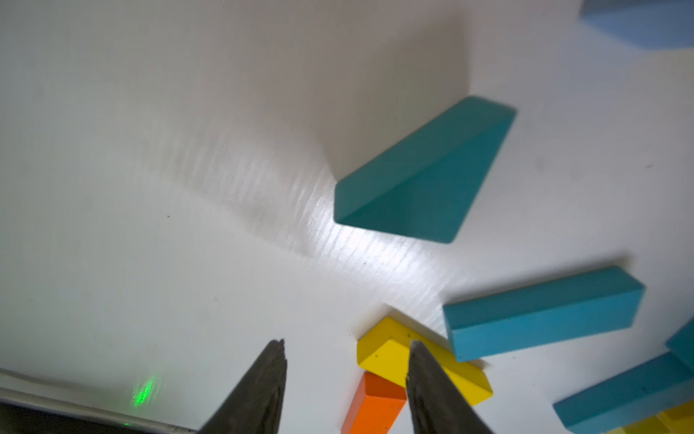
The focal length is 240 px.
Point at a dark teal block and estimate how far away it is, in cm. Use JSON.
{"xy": [589, 303], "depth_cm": 11.7}
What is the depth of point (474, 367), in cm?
16.2
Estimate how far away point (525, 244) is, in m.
0.12
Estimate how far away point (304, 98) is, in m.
0.09
